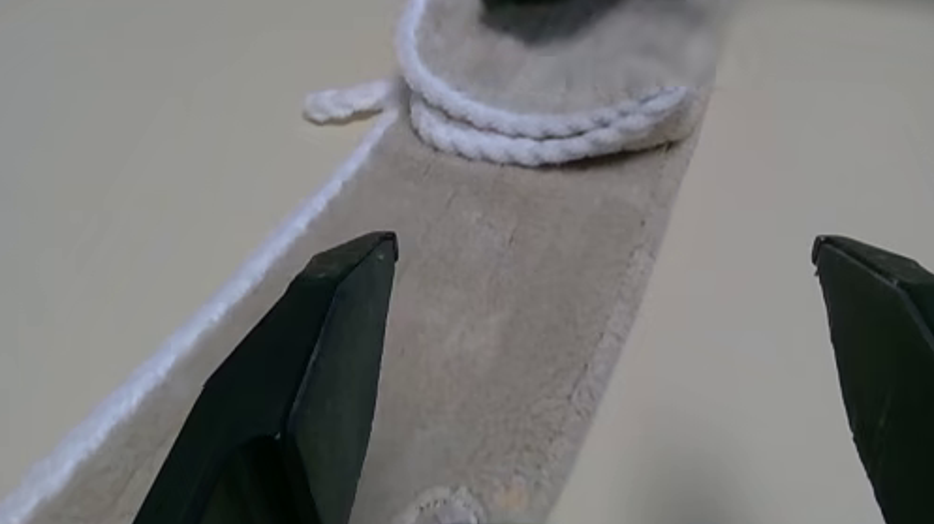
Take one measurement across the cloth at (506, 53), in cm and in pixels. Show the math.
Real span ≈ 12.4 cm
Edge pixels: (399, 29), (703, 97)
Apparent span = sqrt((703 - 399)^2 + (97 - 29)^2) = 312 px
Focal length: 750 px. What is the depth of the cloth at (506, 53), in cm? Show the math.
Distance = focal length * real span / apparent span = 750 * 12.4 / 312 = 29.8 cm
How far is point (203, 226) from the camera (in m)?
0.268
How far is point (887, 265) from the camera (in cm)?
10.4
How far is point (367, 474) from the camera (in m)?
0.184
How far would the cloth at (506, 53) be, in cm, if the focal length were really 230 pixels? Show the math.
Distance = focal length * real span / apparent span = 230 * 12.4 / 312 = 9.1 cm
